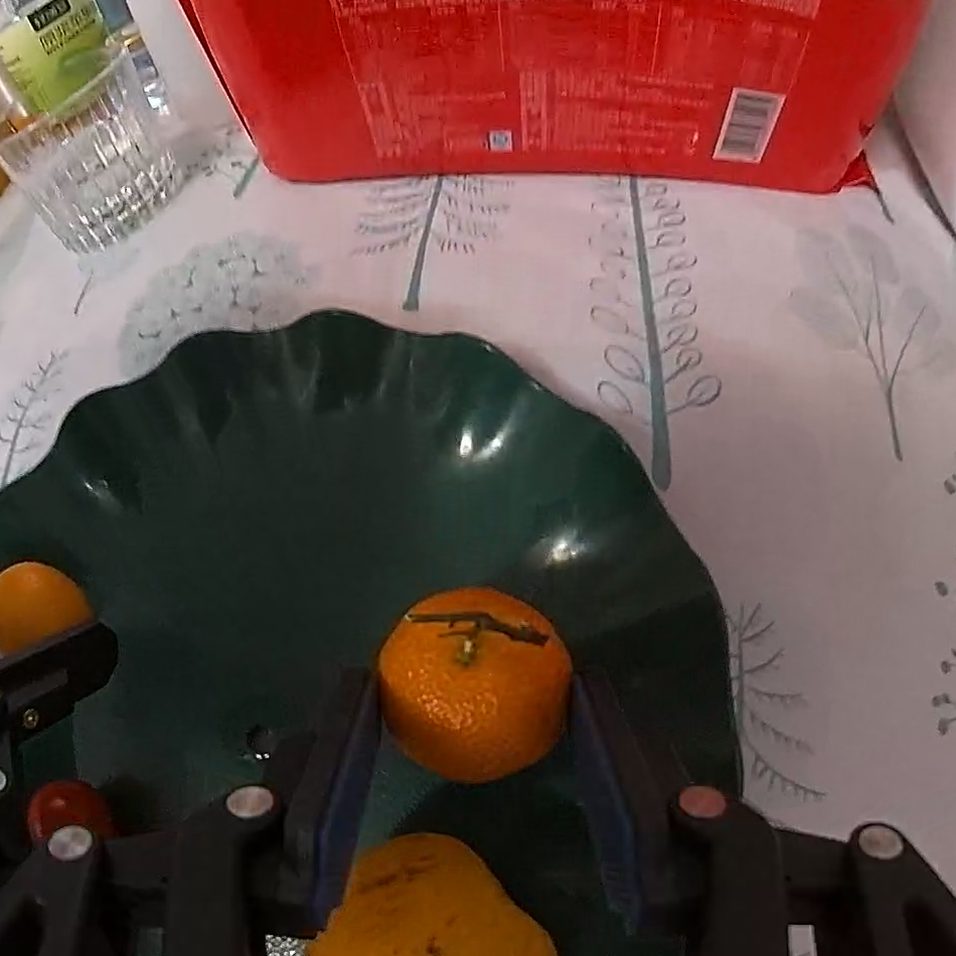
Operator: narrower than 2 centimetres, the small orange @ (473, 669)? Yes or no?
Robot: no
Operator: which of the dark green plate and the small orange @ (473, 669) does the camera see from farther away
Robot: dark green plate
